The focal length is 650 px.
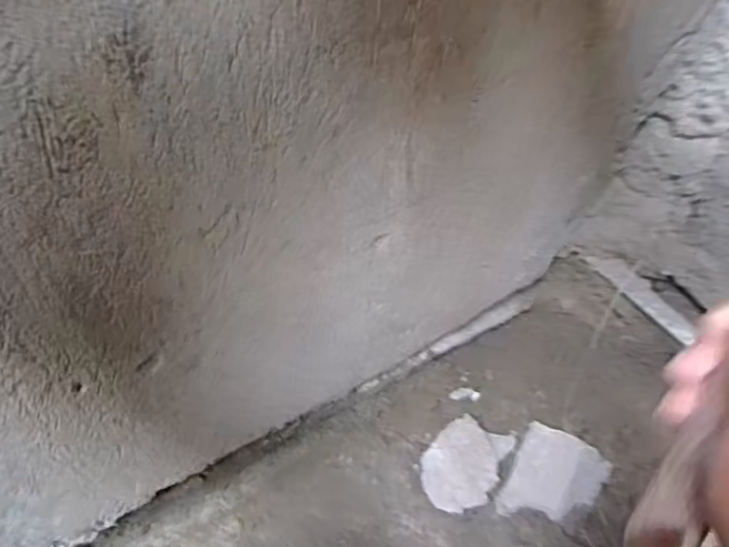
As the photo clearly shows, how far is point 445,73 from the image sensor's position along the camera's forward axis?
46.7cm

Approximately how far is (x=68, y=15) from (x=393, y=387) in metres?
0.704

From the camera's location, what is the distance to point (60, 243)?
0.358 meters

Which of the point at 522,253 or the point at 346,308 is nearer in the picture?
the point at 346,308

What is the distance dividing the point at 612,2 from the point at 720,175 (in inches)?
9.82

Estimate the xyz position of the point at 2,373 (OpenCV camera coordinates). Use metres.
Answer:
(-0.243, 0.067, 0.402)

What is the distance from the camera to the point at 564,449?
83.6cm

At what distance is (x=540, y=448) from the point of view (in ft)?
2.757

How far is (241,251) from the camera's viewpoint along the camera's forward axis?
0.475m

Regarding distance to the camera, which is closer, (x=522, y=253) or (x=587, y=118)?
(x=587, y=118)

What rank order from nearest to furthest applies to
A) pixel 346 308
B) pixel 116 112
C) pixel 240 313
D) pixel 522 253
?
1. pixel 116 112
2. pixel 240 313
3. pixel 346 308
4. pixel 522 253

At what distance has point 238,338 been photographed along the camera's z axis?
55.6 cm

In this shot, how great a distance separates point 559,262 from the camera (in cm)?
90.8

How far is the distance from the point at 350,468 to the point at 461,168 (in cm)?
44.3

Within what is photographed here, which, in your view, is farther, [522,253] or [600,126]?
[522,253]

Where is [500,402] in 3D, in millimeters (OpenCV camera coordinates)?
(176, 179, 902)

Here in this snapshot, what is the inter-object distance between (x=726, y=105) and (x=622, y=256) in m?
0.223

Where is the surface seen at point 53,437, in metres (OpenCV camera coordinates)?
(-0.253, 0.134, 0.488)

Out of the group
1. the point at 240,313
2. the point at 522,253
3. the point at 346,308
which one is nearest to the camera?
the point at 240,313

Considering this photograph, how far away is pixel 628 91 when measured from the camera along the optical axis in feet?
2.123

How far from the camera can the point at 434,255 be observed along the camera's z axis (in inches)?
25.61

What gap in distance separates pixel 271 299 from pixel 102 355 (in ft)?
0.489

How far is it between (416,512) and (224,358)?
38.1 cm
